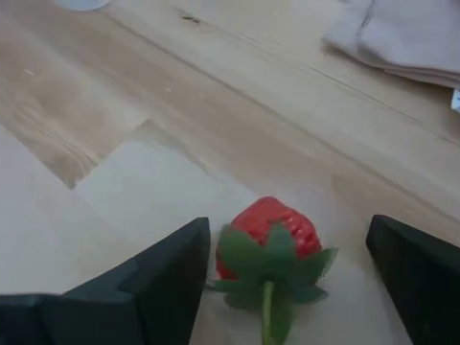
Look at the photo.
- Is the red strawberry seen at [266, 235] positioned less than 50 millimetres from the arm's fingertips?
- yes
